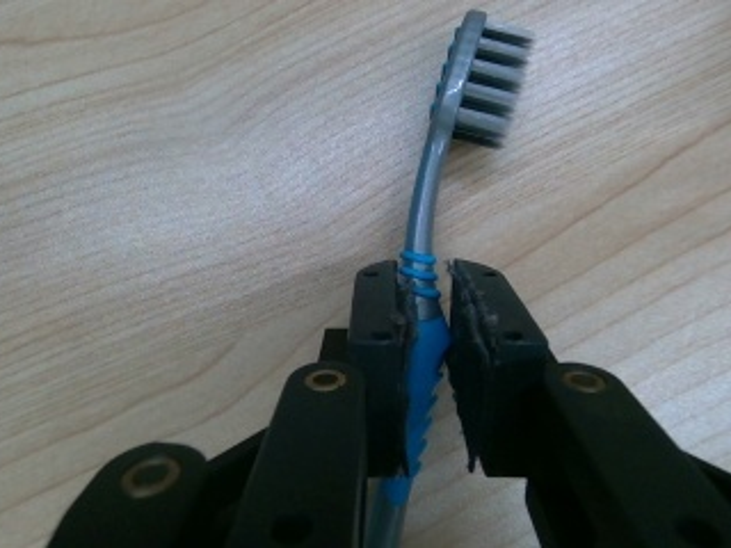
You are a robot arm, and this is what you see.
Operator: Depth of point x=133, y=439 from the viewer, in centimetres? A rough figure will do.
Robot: 11 cm.
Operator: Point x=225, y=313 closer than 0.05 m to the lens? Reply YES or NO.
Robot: NO.
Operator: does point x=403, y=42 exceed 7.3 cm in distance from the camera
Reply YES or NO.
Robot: YES.
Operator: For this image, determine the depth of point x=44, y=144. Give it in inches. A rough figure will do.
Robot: 5 in.
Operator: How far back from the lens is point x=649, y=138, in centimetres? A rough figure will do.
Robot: 12 cm.
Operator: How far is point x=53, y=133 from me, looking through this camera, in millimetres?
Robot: 121 mm.
